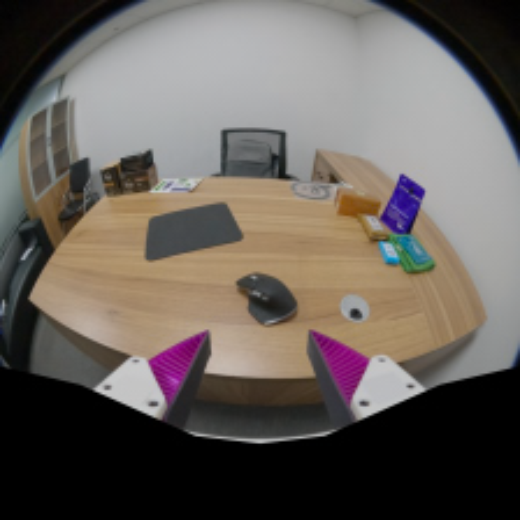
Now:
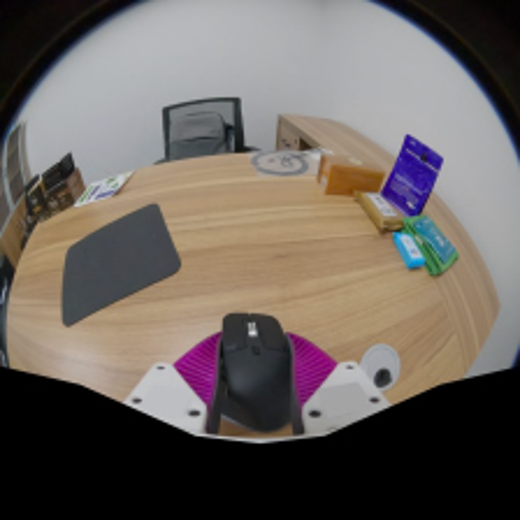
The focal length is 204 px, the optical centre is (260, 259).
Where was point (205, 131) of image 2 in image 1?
[256, 157]
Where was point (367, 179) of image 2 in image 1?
[368, 206]
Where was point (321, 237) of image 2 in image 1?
[328, 237]
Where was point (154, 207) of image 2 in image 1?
[223, 204]
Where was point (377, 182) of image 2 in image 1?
[375, 208]
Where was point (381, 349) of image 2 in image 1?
[356, 298]
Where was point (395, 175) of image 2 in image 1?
[391, 204]
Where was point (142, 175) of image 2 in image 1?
[210, 182]
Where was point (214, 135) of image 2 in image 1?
[263, 161]
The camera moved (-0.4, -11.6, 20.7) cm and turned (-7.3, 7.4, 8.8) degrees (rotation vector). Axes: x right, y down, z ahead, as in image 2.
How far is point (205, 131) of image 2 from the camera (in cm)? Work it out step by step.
Same point in image 1: (256, 157)
Lens distortion: too large to triangulate
Depth: about 79.4 cm
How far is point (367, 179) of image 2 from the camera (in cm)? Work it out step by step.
Same point in image 1: (368, 206)
Lens distortion: too large to triangulate
Depth: about 40.3 cm
